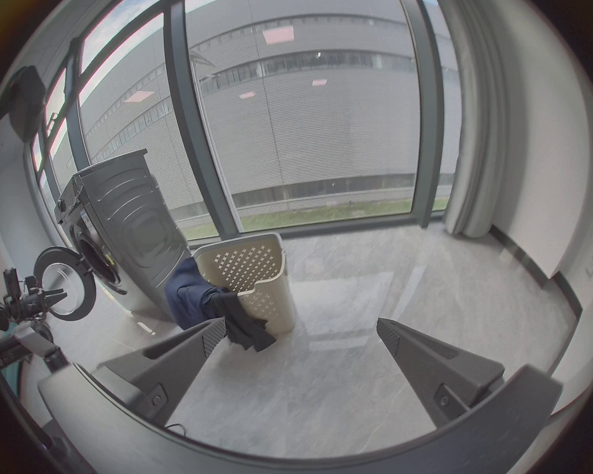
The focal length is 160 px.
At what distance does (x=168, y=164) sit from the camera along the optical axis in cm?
95.8

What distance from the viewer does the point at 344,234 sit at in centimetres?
115.9

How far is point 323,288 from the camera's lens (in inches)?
31.46

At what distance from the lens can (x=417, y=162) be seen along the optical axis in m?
0.94

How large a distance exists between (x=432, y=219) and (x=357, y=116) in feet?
3.21

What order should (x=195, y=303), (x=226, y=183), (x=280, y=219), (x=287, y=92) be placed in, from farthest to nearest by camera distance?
(x=280, y=219) > (x=226, y=183) > (x=287, y=92) > (x=195, y=303)

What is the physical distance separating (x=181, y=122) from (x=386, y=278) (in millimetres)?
1415

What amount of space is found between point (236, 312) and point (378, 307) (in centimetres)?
59.1

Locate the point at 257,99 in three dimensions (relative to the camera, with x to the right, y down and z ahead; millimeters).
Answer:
(-232, -807, 777)

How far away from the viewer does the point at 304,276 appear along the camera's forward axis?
0.89 metres

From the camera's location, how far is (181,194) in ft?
3.60

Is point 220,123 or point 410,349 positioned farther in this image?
point 220,123

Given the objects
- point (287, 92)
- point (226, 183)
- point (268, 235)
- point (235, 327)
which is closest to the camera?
point (235, 327)

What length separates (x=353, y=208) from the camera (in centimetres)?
117.9

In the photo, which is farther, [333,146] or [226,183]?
[226,183]

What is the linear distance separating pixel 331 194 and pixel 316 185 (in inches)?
5.06

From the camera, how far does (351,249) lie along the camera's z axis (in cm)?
101.2

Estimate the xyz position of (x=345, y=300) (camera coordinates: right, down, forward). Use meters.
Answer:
(0.227, 0.297, 0.721)

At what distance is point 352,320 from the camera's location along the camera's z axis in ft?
2.06

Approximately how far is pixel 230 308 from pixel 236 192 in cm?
89.0

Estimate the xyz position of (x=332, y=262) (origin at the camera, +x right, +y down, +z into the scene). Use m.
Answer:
(0.208, 0.151, 0.939)

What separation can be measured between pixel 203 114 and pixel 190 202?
2.164 feet

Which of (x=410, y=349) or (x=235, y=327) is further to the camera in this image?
(x=235, y=327)
